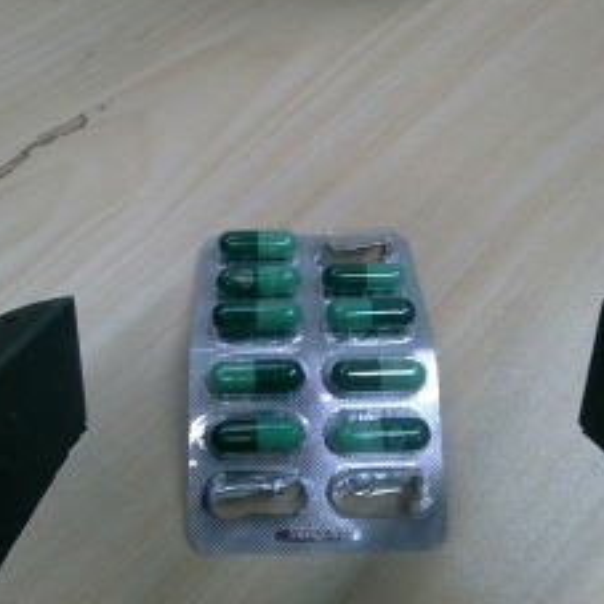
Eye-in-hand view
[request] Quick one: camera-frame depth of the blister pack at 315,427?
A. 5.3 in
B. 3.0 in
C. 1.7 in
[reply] A.
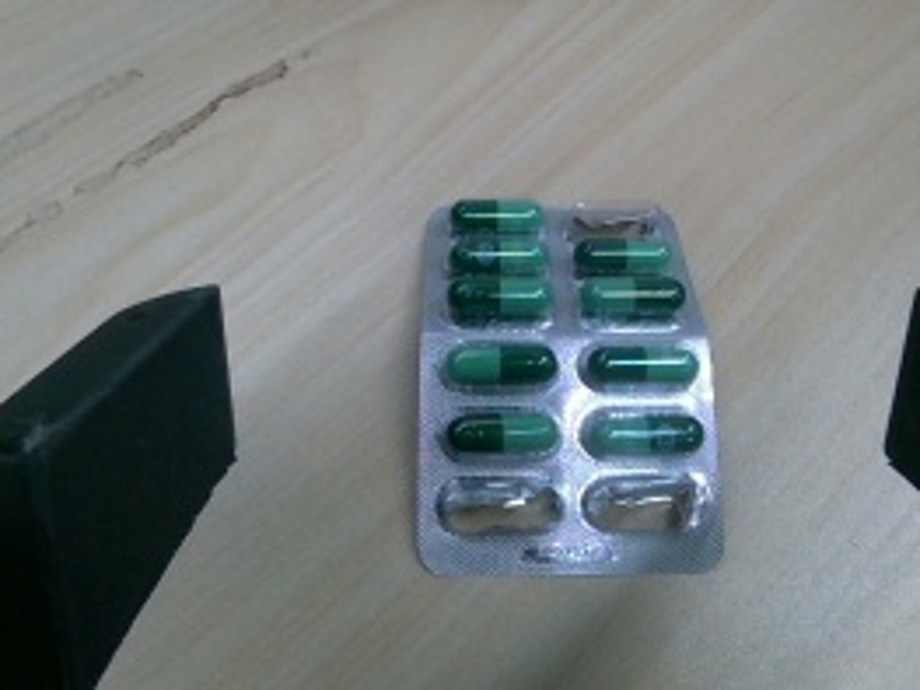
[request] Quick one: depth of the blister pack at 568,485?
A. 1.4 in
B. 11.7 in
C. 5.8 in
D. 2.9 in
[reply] C.
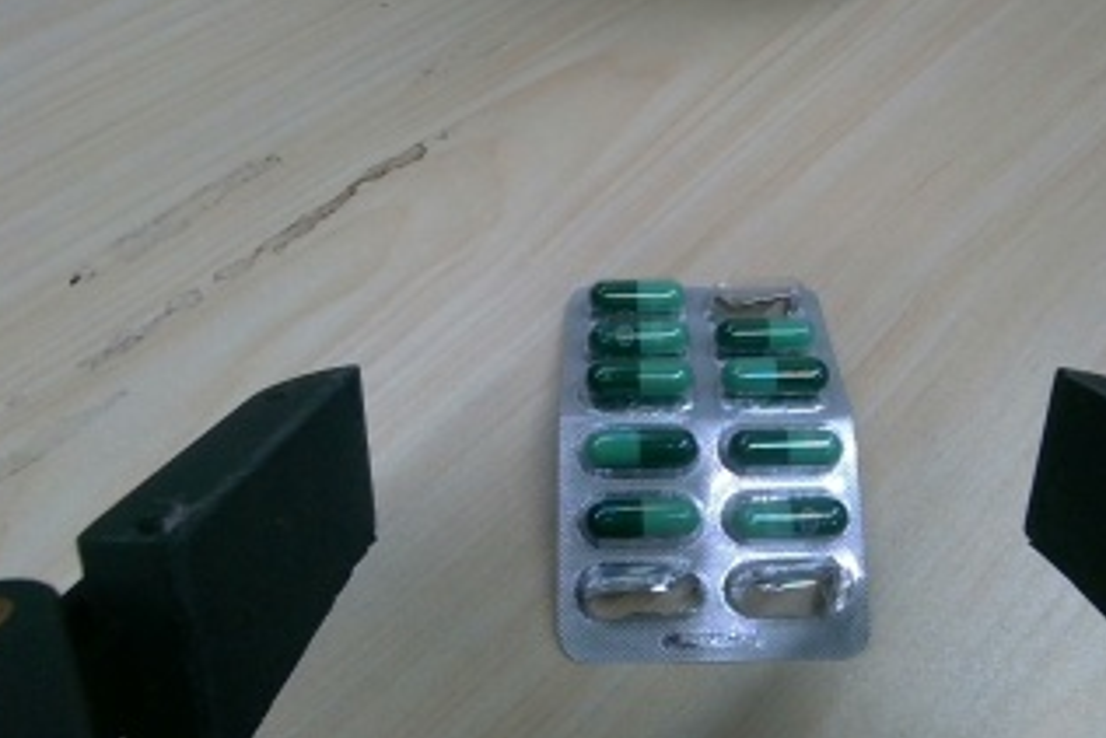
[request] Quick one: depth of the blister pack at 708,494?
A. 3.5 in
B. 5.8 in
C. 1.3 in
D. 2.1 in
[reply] B.
